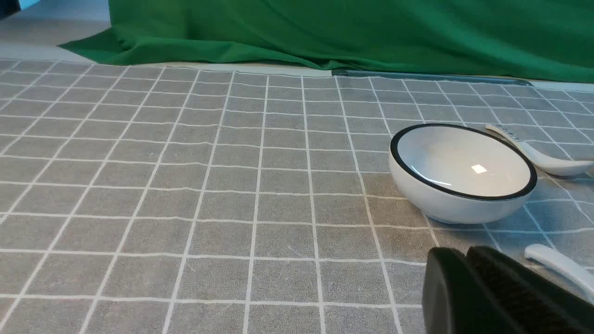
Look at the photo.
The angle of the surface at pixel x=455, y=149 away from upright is 34 degrees.
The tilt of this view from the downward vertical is 56 degrees.
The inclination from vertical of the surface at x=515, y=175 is 39 degrees.
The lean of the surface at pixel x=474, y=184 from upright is 59 degrees.
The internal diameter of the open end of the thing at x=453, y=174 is 104 millimetres.
